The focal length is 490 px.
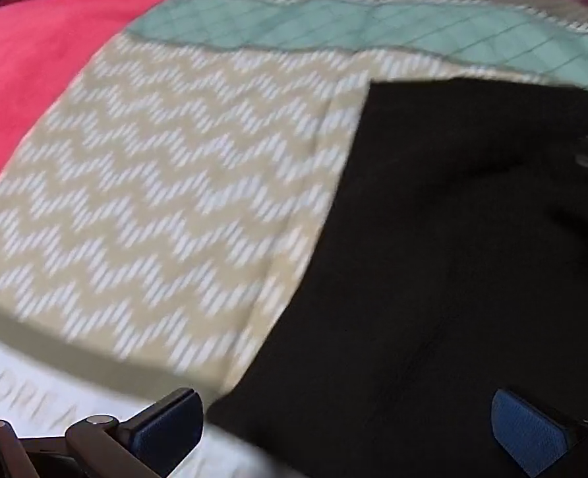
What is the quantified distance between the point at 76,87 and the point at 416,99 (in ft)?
0.898

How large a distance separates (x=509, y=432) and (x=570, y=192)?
0.178 meters

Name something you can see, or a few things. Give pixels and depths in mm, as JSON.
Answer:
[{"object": "patterned bedspread", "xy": [146, 168], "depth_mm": 328}]

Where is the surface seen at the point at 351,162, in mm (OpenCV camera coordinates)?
(34, -47, 298)

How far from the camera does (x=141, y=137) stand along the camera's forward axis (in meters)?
0.346

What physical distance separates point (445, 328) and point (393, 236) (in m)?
0.059

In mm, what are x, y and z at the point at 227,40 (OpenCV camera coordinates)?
(-61, -173, 403)

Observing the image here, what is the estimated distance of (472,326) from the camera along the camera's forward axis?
0.210 metres

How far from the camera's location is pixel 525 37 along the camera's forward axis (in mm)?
331

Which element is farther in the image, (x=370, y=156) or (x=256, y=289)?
(x=370, y=156)

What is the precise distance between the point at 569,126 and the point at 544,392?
0.174 meters

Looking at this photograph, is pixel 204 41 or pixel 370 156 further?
pixel 204 41

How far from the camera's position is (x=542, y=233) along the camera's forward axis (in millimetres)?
234

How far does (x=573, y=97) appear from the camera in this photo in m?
0.285

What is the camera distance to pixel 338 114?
32.3 cm

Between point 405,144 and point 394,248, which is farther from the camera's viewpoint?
point 405,144

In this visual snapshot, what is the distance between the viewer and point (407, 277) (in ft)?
0.766

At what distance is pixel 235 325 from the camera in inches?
9.62
